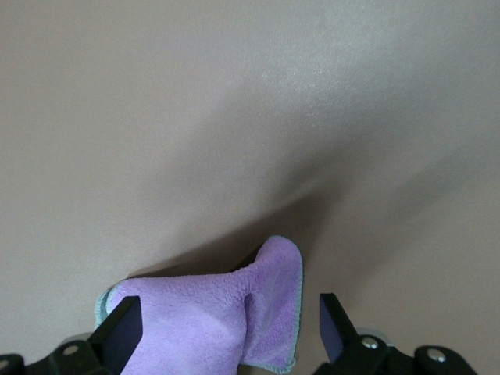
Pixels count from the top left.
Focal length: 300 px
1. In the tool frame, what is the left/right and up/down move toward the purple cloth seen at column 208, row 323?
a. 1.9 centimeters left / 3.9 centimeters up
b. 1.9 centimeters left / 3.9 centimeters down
b. 1.9 centimeters left / 3.9 centimeters down
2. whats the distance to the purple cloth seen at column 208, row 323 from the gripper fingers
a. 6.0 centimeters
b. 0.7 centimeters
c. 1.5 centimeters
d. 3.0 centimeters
a. 6.0 centimeters
